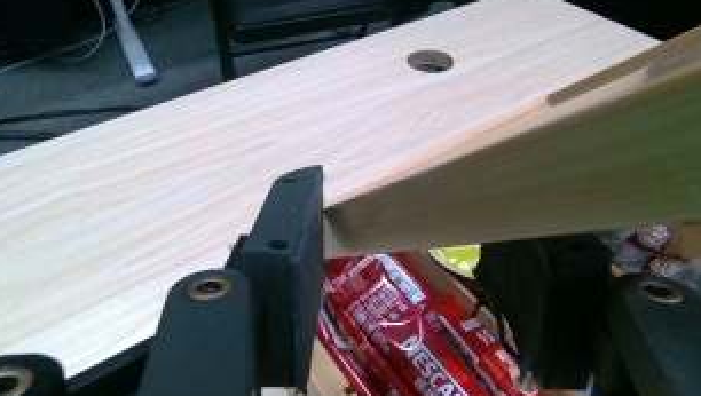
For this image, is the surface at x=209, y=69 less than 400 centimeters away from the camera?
yes
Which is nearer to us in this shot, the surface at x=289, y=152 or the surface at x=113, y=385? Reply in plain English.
The surface at x=113, y=385 is the nearer one.
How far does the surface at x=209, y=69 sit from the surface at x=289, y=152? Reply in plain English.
Just about 150.1 centimeters.
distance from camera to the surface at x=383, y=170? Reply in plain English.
Looks like 40.3 centimeters.
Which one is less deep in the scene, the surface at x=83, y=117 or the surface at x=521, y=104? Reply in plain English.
The surface at x=521, y=104 is closer.
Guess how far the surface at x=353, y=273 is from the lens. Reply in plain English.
Approximately 23.2 centimeters.
